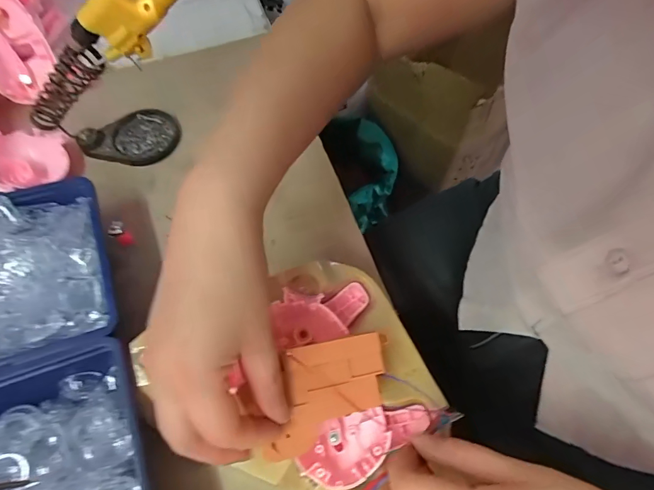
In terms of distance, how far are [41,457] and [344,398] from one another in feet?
0.65

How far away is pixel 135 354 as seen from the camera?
27.3cm

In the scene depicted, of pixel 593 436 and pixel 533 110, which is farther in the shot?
pixel 593 436

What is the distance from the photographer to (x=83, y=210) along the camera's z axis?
327 mm

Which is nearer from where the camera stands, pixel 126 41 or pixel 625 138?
pixel 625 138

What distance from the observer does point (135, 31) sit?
0.32 meters

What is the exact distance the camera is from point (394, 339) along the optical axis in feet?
0.95

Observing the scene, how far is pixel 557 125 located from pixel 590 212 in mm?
55

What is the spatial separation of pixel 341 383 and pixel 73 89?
32.9 cm

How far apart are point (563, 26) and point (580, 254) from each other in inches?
4.76

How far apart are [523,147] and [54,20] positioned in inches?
21.35

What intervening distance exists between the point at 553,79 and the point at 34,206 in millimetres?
379

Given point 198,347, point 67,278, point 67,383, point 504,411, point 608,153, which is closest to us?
point 198,347

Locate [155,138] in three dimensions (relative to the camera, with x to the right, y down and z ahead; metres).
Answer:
(-0.177, -0.110, 0.415)

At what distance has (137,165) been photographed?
405mm

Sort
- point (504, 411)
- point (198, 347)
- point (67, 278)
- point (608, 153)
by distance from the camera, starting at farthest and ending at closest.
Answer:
1. point (504, 411)
2. point (67, 278)
3. point (608, 153)
4. point (198, 347)

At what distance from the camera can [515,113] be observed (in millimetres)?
244

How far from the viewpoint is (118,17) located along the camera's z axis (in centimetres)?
30.6

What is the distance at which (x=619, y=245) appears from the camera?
19.2cm

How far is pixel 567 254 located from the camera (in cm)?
21.3

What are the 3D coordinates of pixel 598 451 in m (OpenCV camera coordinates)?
(0.196, 0.149, 0.289)

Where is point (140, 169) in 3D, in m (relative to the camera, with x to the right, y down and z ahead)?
(-0.186, -0.076, 0.401)
